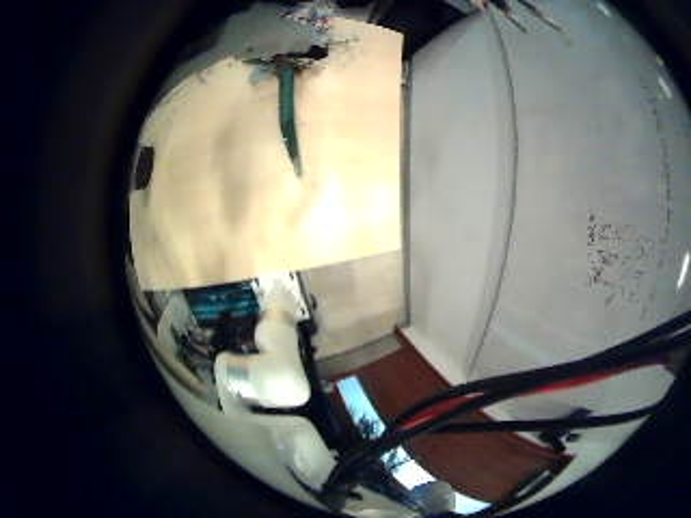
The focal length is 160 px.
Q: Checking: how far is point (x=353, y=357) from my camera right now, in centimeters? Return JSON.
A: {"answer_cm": 125.9}
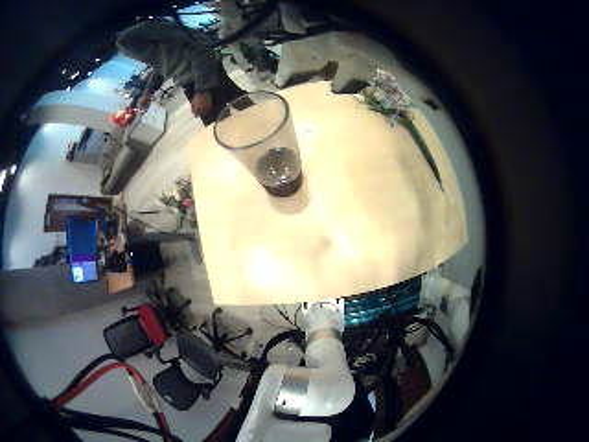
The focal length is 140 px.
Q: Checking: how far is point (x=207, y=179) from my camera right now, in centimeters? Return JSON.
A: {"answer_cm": 50.2}
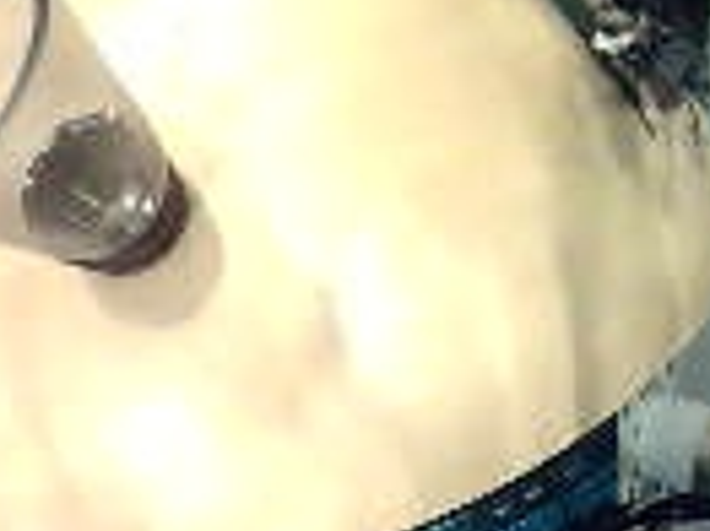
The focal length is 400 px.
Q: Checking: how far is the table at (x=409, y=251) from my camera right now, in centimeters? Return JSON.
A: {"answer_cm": 38.2}
